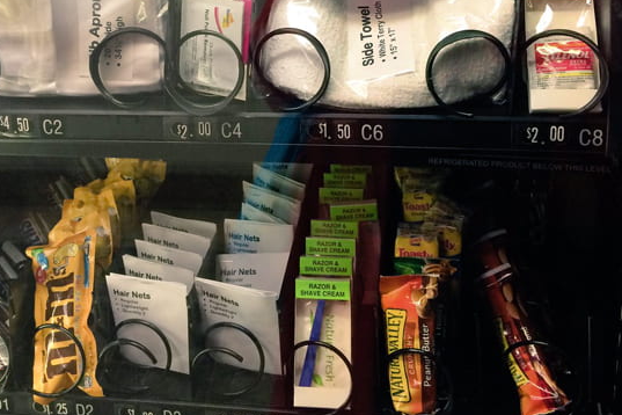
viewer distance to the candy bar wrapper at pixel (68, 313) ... 108.1cm
